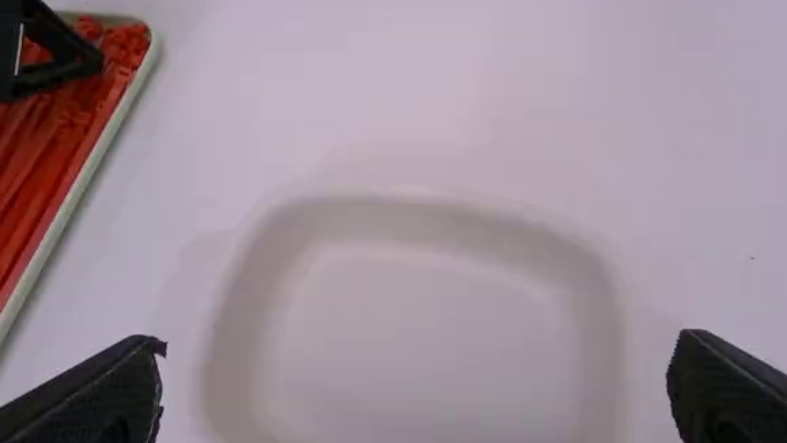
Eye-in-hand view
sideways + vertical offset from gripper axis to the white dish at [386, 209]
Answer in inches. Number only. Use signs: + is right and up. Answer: -0.6, -2.7
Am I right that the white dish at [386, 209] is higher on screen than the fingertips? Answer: yes
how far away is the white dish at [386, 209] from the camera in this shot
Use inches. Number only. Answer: 10.9
